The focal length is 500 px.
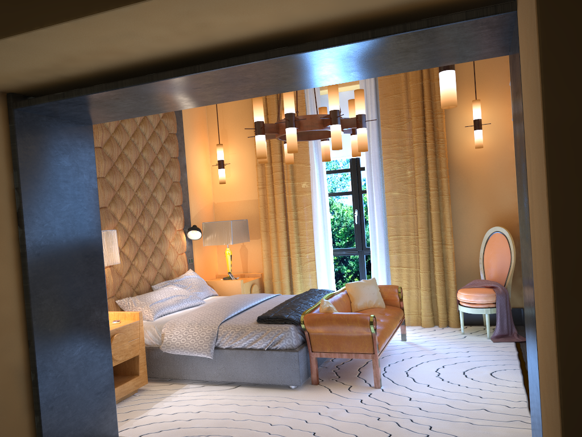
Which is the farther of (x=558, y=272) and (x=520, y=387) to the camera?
(x=520, y=387)

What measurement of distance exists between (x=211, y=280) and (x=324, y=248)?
1.63 metres

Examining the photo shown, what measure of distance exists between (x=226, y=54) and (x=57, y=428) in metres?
2.22

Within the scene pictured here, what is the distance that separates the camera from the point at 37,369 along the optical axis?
271cm

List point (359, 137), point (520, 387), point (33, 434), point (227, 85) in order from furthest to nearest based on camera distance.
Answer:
point (359, 137) → point (520, 387) → point (33, 434) → point (227, 85)

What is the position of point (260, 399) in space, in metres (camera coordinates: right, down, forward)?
(-0.24, 1.35, 3.98)

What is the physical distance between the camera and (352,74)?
2.48 meters

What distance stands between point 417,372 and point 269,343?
1313 millimetres

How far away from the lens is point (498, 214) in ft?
19.0

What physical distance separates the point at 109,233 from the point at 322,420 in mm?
2302

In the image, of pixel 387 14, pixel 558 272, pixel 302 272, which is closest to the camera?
pixel 558 272

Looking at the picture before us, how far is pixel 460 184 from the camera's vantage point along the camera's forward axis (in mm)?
5914

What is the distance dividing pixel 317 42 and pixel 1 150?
69.1 inches

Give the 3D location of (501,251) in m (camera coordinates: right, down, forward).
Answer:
(2.31, 0.25, 5.54)

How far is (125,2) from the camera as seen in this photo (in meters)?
1.72

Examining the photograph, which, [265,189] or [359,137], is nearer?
[359,137]

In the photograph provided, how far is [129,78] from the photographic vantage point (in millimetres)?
2566

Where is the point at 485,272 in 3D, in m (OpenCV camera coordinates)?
(2.20, 0.49, 5.72)

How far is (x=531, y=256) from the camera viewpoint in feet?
6.03

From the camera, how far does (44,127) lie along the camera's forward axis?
9.35 ft

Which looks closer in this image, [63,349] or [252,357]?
[63,349]

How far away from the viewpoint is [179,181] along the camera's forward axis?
6.24 m

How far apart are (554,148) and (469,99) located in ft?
16.2
